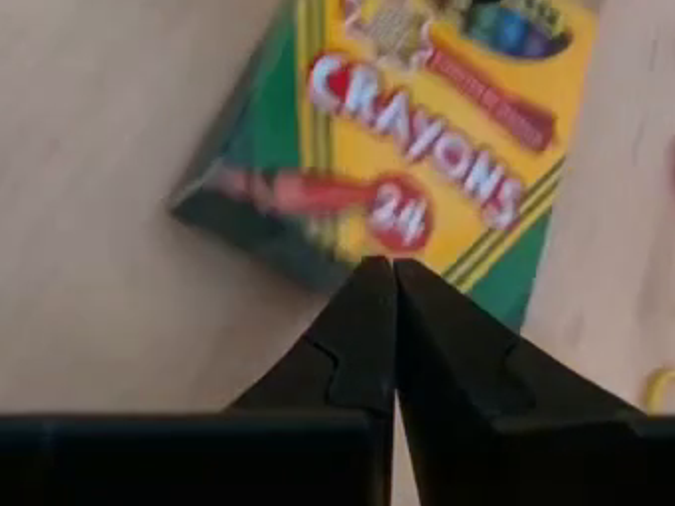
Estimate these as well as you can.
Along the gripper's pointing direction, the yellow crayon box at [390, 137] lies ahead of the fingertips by 24 millimeters.
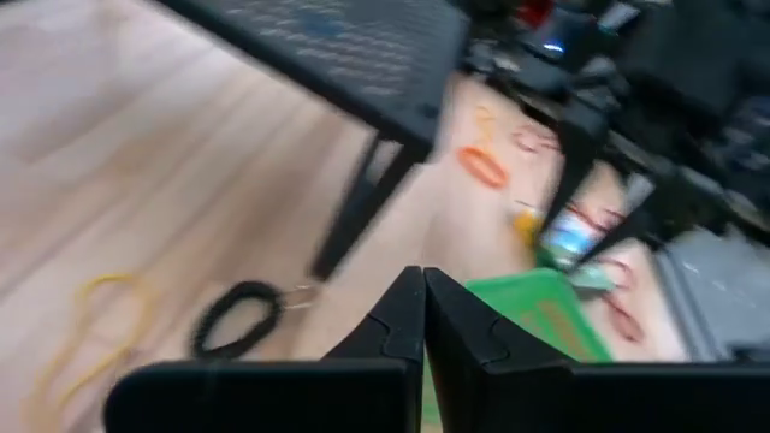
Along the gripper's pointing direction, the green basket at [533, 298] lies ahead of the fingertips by 158 millimeters.
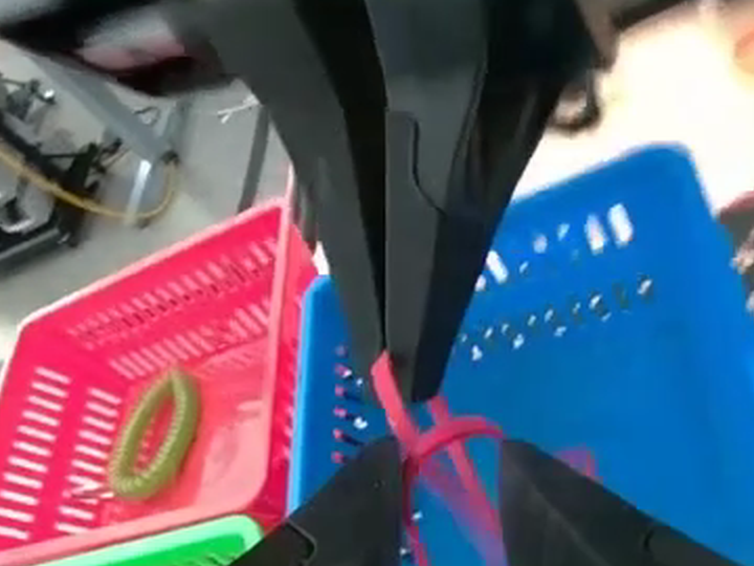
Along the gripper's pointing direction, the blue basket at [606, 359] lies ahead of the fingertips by 96 millimeters.
